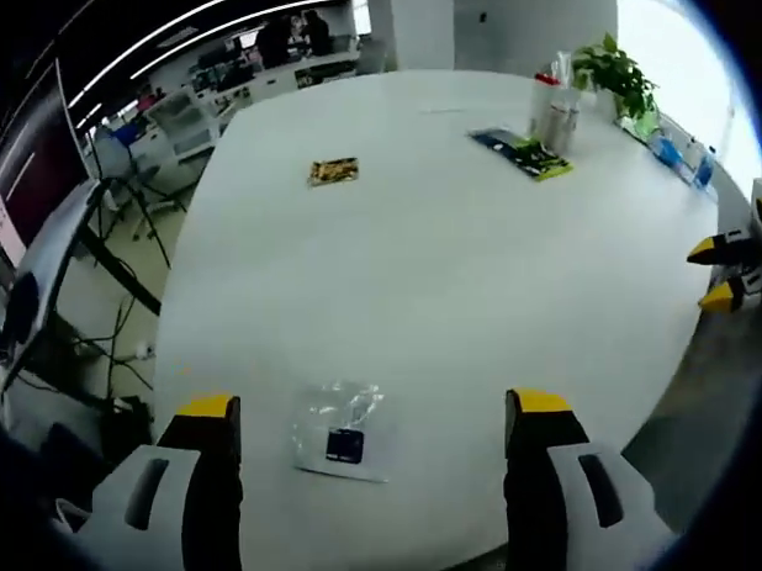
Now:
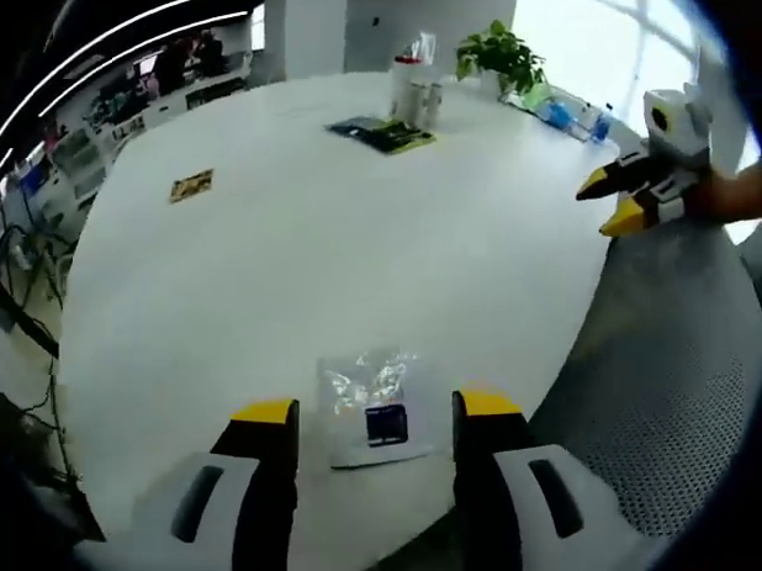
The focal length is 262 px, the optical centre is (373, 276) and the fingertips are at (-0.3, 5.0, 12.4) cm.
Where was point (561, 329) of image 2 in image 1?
[646, 384]
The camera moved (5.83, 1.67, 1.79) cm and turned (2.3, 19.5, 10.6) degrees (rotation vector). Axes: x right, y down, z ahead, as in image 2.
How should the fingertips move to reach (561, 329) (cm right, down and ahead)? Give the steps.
Match in image 1: (646, 384)
Lens distortion: too large to triangulate
Depth ≈ 15.9 cm
Right of the camera ≈ 14.4 cm
Down from the camera ≈ 4.1 cm
Offset = (right, down, depth) - fingertips = (14.4, 4.1, 15.9) - (-0.3, 5.0, 12.4) = (14.7, -0.9, 3.5) cm
Would closing now pinch that exact spot? no
